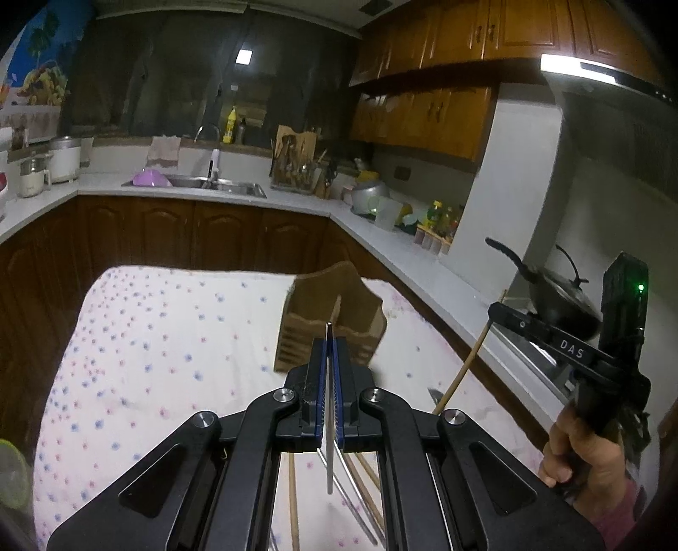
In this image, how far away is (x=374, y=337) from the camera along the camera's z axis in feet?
1.182

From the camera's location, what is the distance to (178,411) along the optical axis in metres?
0.273

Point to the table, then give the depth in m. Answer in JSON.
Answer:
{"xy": [168, 339], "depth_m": 0.378}

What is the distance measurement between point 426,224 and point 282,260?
0.815 metres

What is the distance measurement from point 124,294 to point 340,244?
990 mm

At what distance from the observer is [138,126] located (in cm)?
128.6

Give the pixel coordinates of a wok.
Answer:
[554,297]

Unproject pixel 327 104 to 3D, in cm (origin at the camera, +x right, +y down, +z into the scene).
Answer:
(1.0, -134.7, 170.7)

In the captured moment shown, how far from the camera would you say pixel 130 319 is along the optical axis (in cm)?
37.7

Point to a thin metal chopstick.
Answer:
(330,457)

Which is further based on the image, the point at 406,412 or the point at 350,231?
the point at 350,231

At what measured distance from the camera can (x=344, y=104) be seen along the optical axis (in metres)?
1.746

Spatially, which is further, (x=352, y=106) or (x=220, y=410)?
(x=352, y=106)

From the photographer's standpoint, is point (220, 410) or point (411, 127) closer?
point (220, 410)

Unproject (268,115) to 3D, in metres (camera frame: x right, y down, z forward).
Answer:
(-0.420, -1.187, 1.611)

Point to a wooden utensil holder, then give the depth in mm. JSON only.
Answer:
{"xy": [335, 315], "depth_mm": 354}

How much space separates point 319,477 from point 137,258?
1.367m

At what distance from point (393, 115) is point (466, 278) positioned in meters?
1.057

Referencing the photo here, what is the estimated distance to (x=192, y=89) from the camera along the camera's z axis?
4.339 feet

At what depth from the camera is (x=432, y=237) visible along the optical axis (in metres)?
1.144

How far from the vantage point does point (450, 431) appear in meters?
0.054
